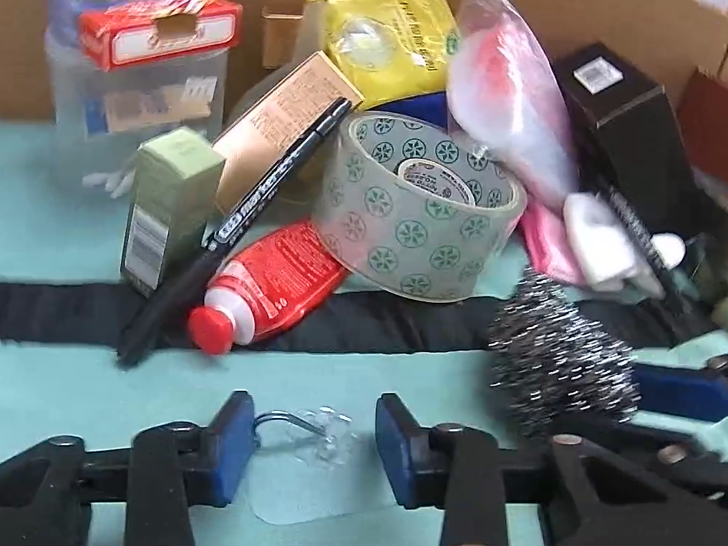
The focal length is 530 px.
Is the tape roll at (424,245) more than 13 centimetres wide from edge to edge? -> No
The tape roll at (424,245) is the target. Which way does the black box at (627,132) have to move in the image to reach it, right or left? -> left
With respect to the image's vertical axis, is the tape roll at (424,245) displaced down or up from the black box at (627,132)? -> down
